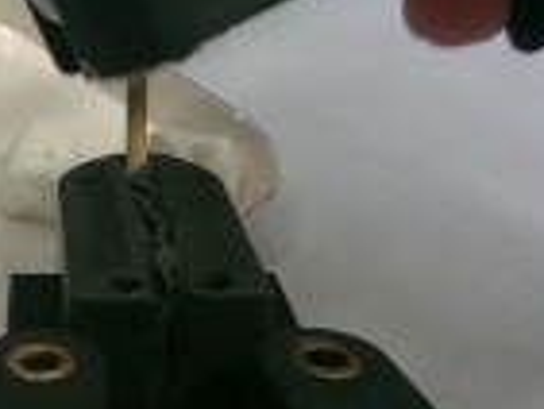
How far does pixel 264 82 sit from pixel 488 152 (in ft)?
0.274

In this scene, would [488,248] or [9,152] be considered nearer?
[9,152]

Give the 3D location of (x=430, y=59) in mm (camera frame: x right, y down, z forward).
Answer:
(62, -60, 373)

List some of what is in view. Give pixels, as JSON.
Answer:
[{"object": "thin wooden skewer", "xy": [136, 113]}]

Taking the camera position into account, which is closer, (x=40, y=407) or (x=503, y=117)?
(x=40, y=407)

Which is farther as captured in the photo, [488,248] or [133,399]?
[488,248]

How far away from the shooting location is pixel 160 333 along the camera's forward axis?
7.8cm

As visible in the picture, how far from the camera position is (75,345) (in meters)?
0.073

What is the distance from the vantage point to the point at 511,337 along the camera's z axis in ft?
0.851

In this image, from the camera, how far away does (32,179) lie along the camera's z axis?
0.753 ft

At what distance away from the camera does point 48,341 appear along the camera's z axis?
72mm

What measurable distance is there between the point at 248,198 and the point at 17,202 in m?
0.068

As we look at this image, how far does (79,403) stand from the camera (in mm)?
66

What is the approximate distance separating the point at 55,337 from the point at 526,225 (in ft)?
0.821

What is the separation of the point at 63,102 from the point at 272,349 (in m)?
0.214

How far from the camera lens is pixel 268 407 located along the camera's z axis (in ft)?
0.239

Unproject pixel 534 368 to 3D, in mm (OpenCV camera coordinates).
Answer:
(69, 45, 253)

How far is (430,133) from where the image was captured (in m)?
0.330
